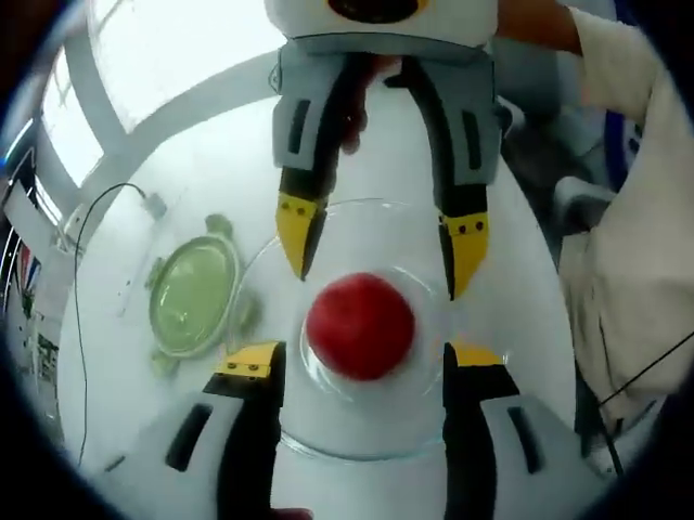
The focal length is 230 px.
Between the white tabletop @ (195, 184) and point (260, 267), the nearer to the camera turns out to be point (260, 267).
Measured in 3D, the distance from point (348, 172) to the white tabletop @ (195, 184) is 312 mm.
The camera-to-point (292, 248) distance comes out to 126 mm.
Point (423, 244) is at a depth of 209 mm.
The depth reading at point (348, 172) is 285 mm.
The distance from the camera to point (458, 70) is 71 mm.
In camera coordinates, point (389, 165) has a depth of 282 mm.
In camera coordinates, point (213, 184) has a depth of 337 mm.
